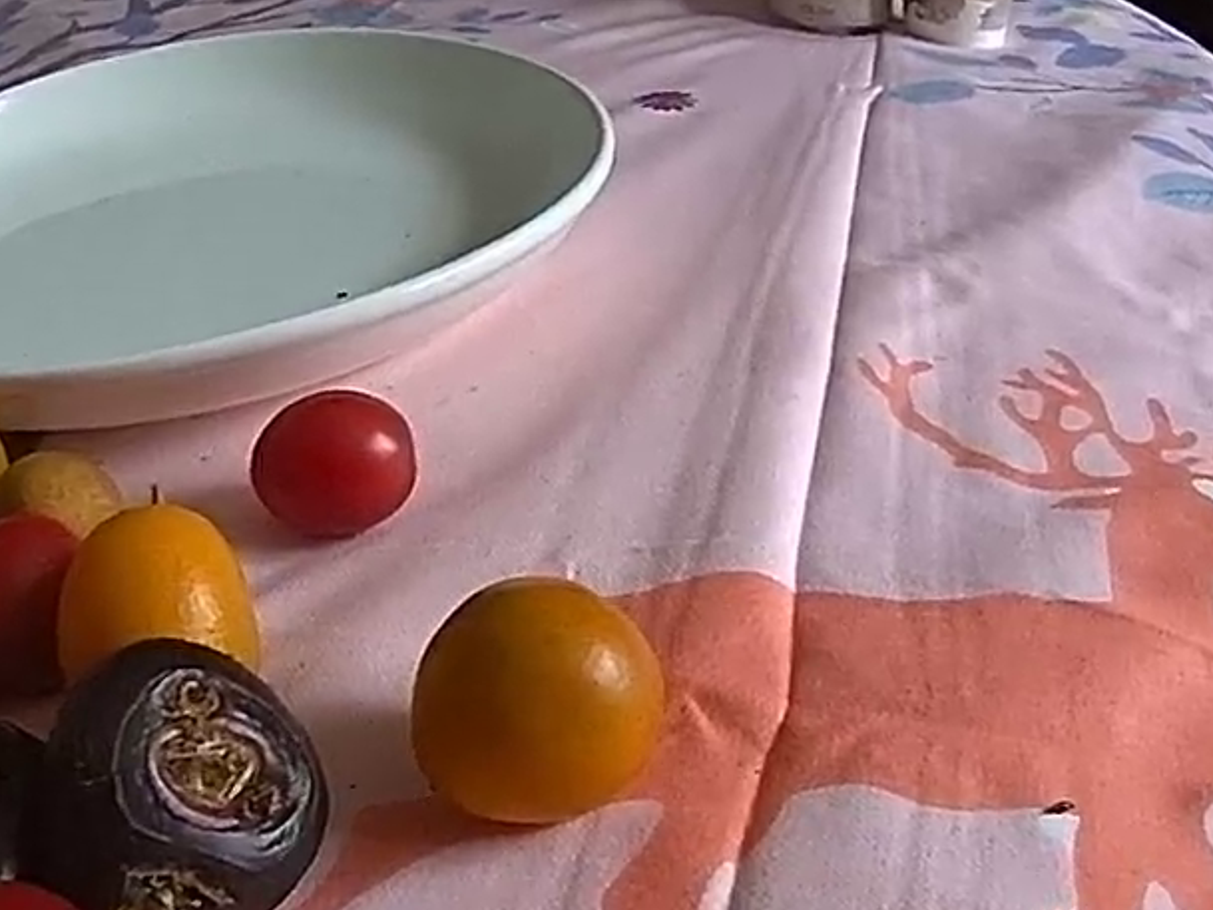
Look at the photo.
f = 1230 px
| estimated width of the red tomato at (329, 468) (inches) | 1.3 |
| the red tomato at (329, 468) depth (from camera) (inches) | 9.5 |
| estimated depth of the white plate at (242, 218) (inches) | 14.6 |
